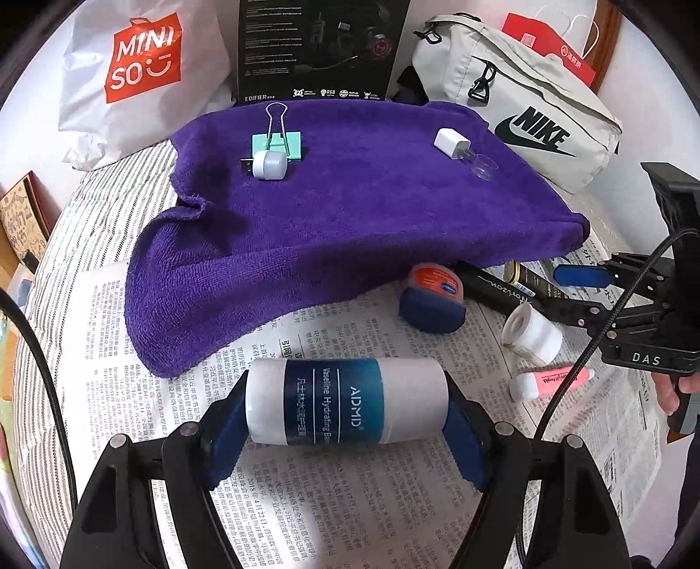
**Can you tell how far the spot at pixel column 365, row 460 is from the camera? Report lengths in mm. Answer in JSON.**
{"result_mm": 105}

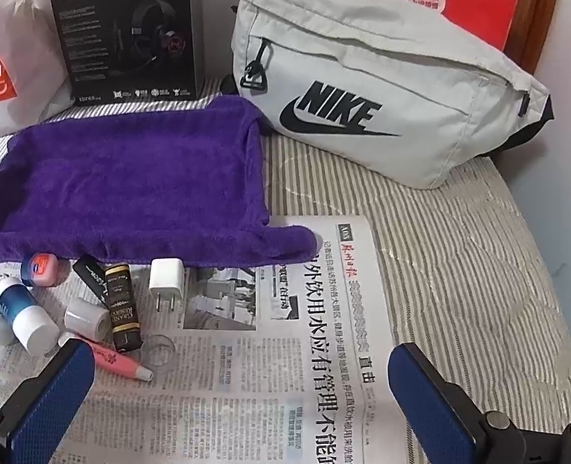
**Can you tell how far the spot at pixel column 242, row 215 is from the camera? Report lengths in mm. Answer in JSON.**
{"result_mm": 343}

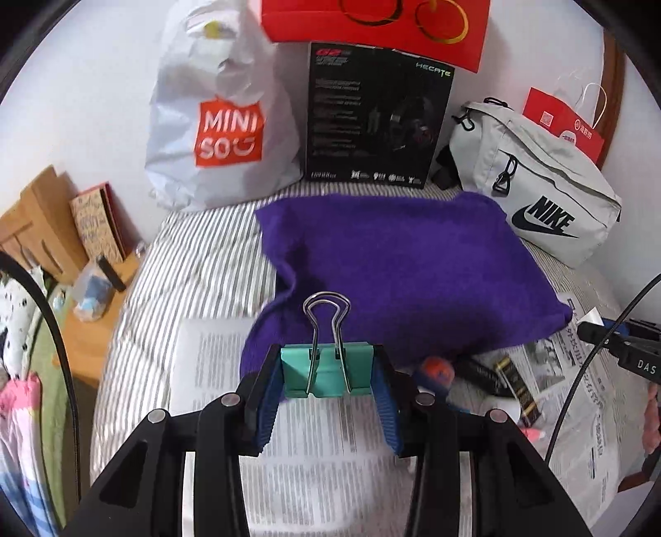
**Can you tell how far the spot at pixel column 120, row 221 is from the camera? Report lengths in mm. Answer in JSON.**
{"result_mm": 490}

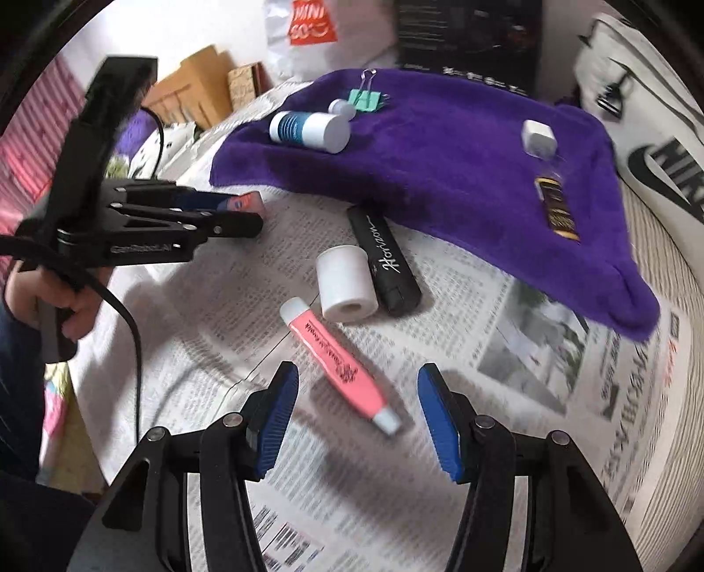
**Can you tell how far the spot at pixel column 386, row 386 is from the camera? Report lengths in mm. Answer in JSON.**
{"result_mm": 129}

